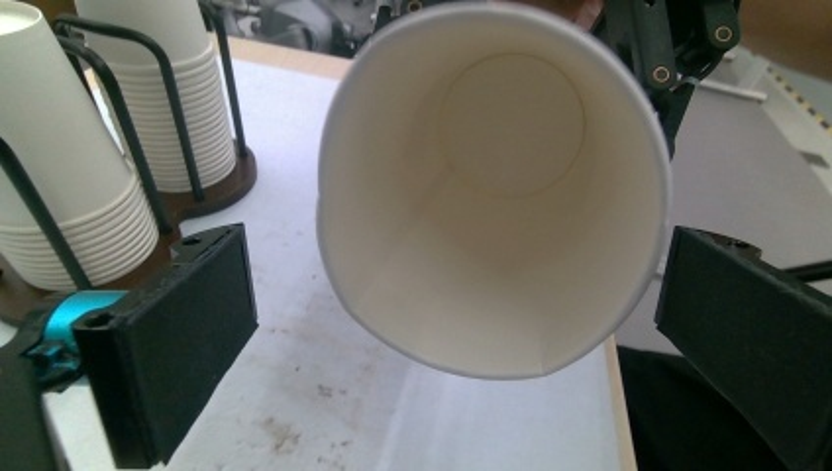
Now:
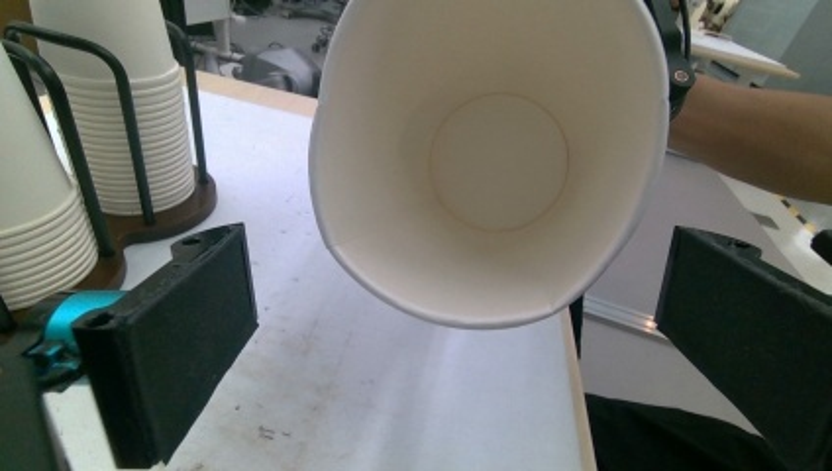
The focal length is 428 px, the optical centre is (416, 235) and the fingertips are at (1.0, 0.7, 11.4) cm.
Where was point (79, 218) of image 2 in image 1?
[140, 201]
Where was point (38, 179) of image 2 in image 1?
[102, 170]
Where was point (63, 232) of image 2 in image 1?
[129, 215]
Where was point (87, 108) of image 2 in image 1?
[136, 94]
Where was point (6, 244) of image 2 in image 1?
[85, 229]
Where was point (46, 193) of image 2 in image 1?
[110, 179]
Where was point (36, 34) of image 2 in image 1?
[82, 26]
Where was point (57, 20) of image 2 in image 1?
[99, 9]
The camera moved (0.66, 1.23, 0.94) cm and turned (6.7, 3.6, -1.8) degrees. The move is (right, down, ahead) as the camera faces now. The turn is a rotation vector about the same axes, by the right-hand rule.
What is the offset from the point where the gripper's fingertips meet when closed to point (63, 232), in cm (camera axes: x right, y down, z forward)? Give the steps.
Match in image 1: (129, 215)
Lens distortion: small
Corrected for the turn = (129, 215) rotated by (-6.7, -3.6, 1.8) degrees = (88, 255)
Parallax in x = 88 - 63 = 25 px
Pixels from centre = 88 - 416 = -328 px
Depth = (focal length * move right - pixels from centre * move ahead) / parallax = (428 * 0.66 - (-328) * 0.94) / 25 = (282.48 - (-308.32)) / 25 = 590.8 / 25 = 23.6 cm
Right of the camera ~ -19.7 cm
Down from the camera ~ -0.2 cm
Offset = (right, down, depth) - fingertips = (-19.7, -0.2, 23.6) - (1.0, 0.7, 11.4) = (-20.7, -0.9, 12.2) cm
Between the fingers? no
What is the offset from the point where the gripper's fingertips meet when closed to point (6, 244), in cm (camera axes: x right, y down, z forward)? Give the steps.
Match in image 1: (85, 229)
Lens distortion: small
Corrected for the turn = (85, 229) rotated by (-6.7, -3.6, 1.8) degrees = (38, 269)
Parallax in x = 38 - 6 = 32 px
Pixels from centre = 38 - 416 = -378 px
Depth = (focal length * move right - pixels from centre * move ahead) / parallax = (428 * 0.66 - (-378) * 0.94) / 32 = (282.48 - (-355.32)) / 32 = 637.8 / 32 = 19.9 cm
Right of the camera ~ -19.3 cm
Down from the camera ~ 0.4 cm
Offset = (right, down, depth) - fingertips = (-19.3, 0.4, 19.9) - (1.0, 0.7, 11.4) = (-20.3, -0.3, 8.5) cm
Between the fingers? no
